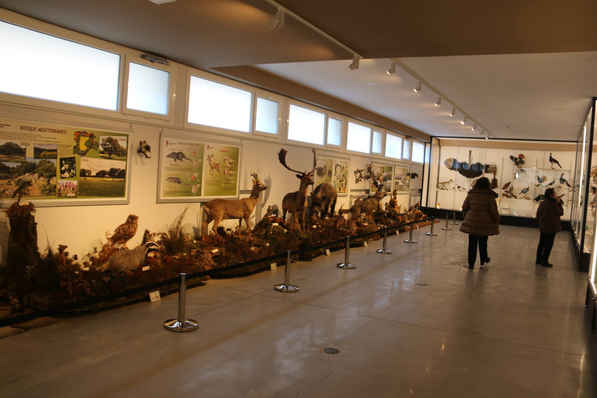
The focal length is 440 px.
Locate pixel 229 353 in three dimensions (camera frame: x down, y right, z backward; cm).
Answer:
(142, -64, -411)

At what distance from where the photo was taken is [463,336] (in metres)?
4.89

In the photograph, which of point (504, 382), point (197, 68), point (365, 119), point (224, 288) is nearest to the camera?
point (504, 382)

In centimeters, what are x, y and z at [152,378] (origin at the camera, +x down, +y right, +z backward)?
(143, -116, -354)

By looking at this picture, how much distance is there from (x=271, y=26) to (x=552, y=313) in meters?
5.21

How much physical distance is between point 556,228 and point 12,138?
961 centimetres

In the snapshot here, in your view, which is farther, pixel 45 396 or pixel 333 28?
pixel 333 28

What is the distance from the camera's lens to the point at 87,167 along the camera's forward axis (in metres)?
6.25

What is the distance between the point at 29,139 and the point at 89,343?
2.90 metres

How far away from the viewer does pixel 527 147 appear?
18.6m

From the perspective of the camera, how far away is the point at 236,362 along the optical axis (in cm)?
392

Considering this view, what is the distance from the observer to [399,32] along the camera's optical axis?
5227 millimetres

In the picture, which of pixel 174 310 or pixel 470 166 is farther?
pixel 470 166

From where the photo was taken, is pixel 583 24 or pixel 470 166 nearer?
pixel 583 24

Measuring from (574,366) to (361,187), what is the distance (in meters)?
10.7

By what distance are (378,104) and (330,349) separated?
9.23 meters

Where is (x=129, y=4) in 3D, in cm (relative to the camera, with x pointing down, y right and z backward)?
(-213, -185, -488)

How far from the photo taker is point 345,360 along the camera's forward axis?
13.4 ft

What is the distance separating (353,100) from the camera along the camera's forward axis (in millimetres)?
11969

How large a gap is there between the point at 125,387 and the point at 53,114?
406 cm

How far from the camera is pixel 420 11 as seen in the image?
450 centimetres

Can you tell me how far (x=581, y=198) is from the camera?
10680 millimetres

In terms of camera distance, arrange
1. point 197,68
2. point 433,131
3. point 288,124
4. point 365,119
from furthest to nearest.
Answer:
point 433,131
point 365,119
point 288,124
point 197,68
